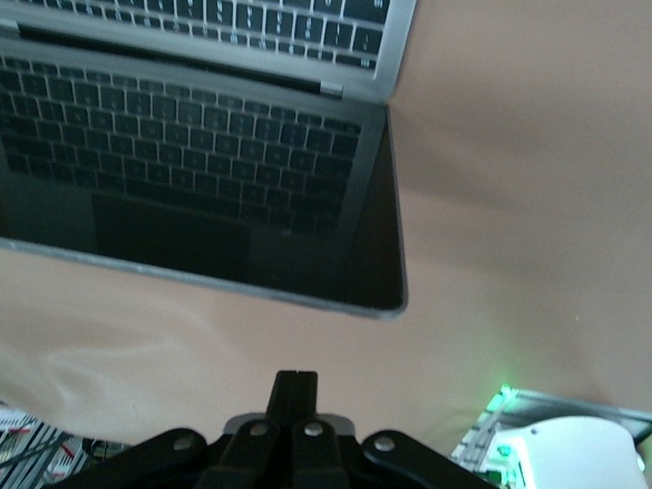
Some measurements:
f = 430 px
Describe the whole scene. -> An open grey laptop with black keys lies on a pale beige surface, and its glossy dark screen reflects the keyboard. A black gripper reaches in from the bottom edge. At the lower right there is a white rounded object with a green glow beside it, and some cluttered items show at the lower left.
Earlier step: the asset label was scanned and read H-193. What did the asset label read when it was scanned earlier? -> The asset label read H-193.
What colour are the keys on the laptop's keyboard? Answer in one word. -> Black
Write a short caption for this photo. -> An open laptop sits on a pale surface, seen from above a black gripper.
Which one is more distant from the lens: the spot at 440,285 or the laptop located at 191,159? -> spot at 440,285
